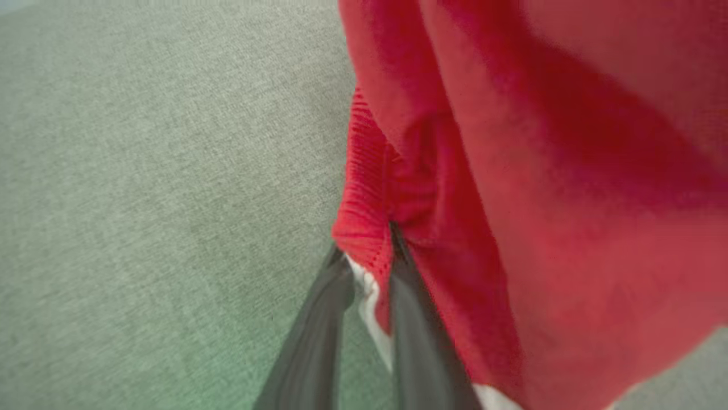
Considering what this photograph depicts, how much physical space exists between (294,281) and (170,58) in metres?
0.130

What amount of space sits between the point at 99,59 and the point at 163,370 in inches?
6.12

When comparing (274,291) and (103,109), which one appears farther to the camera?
(103,109)

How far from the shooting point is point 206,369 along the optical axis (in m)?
0.088

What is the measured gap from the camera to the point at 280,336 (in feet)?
0.308

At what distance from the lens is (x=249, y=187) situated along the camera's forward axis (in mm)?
110

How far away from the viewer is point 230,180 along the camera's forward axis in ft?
0.362

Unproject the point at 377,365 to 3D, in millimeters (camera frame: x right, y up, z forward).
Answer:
(4, -51, 95)

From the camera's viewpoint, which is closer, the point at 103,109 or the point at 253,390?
the point at 253,390

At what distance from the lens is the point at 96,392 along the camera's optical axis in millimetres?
83

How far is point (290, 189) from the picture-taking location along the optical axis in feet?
0.366

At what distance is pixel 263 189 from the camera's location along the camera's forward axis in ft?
0.362

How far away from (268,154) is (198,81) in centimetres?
5.5

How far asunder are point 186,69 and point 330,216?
105 millimetres

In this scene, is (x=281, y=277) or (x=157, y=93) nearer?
(x=281, y=277)

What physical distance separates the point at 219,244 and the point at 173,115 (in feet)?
0.217

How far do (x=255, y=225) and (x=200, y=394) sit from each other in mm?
59

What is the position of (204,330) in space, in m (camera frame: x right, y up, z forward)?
(-0.055, -0.038, 0.092)

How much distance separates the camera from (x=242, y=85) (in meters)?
0.128

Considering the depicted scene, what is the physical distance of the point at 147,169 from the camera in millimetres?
109

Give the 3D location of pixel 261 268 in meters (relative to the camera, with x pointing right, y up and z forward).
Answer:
(-0.038, -0.018, 0.100)
